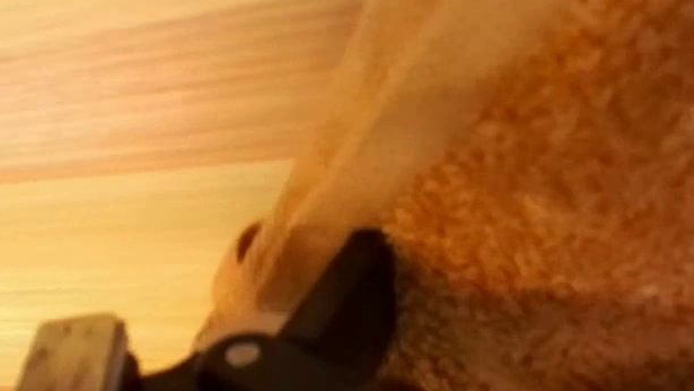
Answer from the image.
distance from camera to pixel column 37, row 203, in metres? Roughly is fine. 0.20 metres from the camera.
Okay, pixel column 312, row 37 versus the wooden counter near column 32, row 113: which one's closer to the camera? Pixel column 312, row 37 is in front.
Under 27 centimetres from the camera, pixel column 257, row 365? Yes.
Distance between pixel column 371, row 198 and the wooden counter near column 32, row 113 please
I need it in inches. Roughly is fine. Somewhere around 3 inches.
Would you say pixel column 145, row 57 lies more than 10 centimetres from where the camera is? Yes.
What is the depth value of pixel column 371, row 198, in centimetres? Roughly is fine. Approximately 14 centimetres.
